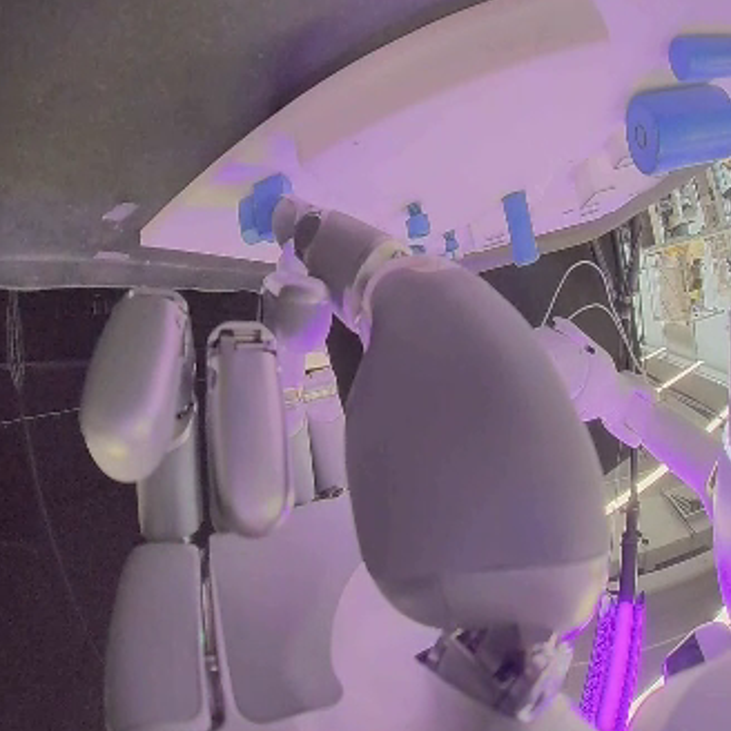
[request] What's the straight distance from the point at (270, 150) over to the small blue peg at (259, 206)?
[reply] ~0.9 inches.
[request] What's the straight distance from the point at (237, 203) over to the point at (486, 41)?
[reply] ~5.0 inches.
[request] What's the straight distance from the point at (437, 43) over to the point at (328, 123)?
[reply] ~1.7 inches.
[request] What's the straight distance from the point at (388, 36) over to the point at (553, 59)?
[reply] ~2.1 inches.
